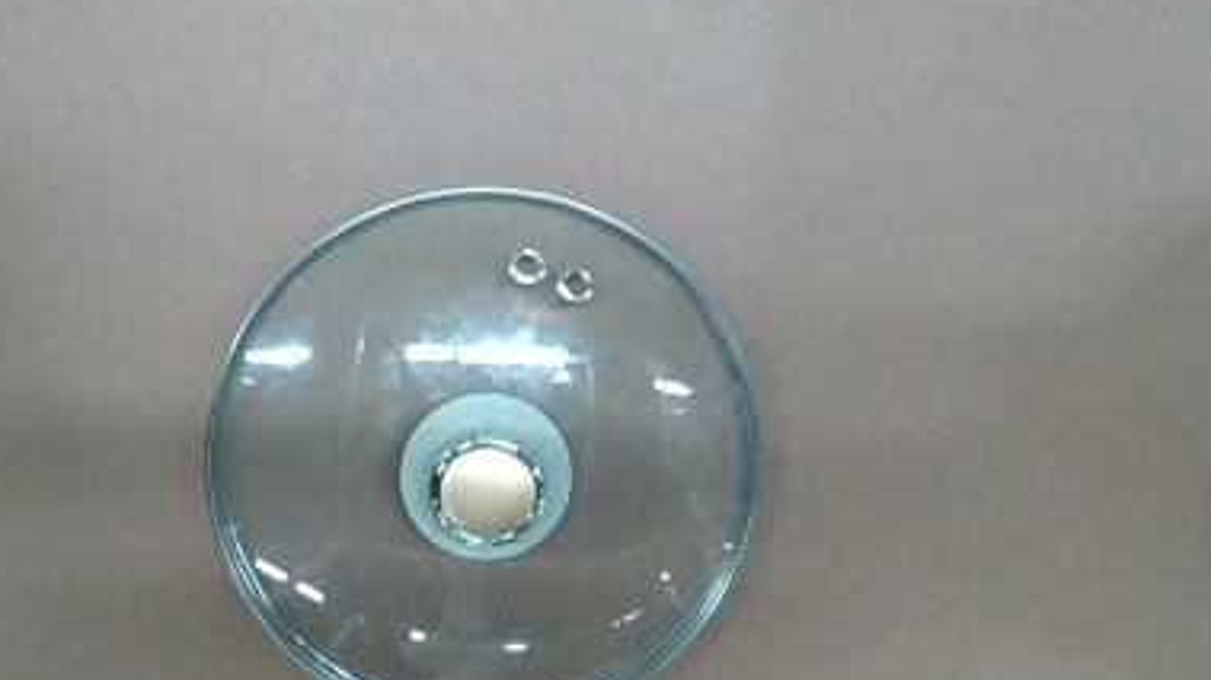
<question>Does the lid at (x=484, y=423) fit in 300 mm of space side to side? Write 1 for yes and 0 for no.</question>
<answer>1</answer>
